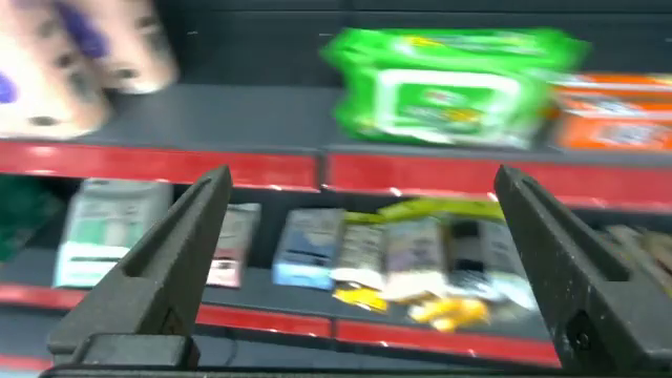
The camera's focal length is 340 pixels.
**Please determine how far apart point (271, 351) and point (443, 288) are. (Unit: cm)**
~60.5 centimeters

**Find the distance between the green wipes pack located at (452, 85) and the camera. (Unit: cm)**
~30.1 centimeters

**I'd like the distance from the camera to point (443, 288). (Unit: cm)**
~60.6 centimeters

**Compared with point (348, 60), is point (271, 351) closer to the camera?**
nope

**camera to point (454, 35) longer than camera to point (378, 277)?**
nope

